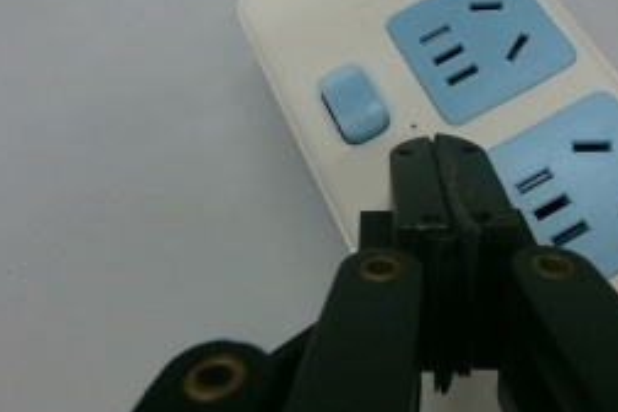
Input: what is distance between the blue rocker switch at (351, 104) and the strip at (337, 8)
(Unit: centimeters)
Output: 2.9 centimeters
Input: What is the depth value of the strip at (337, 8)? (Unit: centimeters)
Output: 13.5 centimeters
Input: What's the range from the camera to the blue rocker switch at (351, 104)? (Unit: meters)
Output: 0.122 meters
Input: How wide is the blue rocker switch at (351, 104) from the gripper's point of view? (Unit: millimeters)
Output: 12 millimeters
